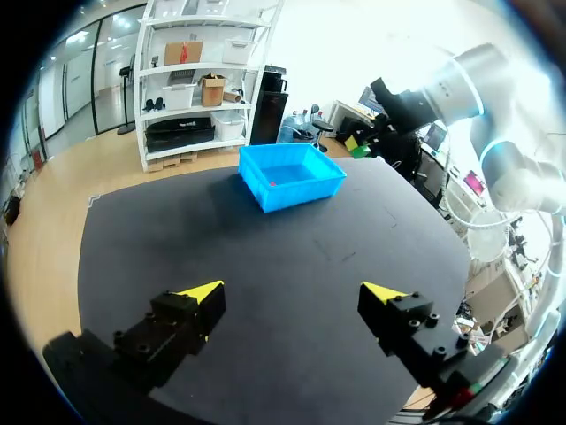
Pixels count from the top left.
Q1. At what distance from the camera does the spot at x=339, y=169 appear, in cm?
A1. around 46.5 cm

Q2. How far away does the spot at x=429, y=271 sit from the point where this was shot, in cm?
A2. around 39.1 cm

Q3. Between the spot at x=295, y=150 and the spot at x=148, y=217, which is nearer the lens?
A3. the spot at x=148, y=217

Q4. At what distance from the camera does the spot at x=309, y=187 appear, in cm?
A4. around 40.5 cm

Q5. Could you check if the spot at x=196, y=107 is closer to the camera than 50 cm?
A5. no

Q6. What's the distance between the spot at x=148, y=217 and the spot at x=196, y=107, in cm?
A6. around 141.3 cm

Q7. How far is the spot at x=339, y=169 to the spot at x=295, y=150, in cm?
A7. around 14.0 cm

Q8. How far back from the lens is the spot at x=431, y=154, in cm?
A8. around 136.0 cm

